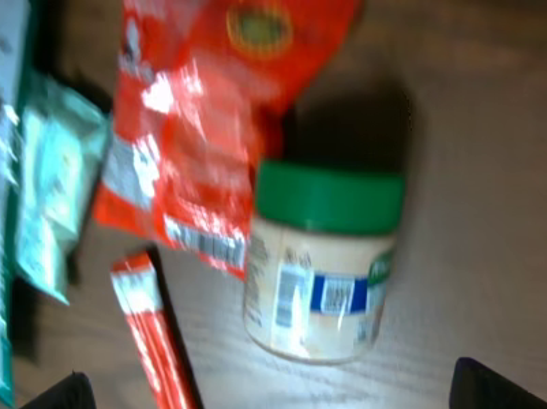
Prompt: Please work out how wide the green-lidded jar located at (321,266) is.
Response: Roughly 6.1 cm.

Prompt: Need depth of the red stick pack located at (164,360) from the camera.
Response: It's roughly 27.8 cm from the lens.

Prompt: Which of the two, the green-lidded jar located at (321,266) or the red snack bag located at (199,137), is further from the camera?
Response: The farther one is the red snack bag.

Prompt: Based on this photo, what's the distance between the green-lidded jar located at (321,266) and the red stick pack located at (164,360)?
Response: Looks like 14.7 cm.

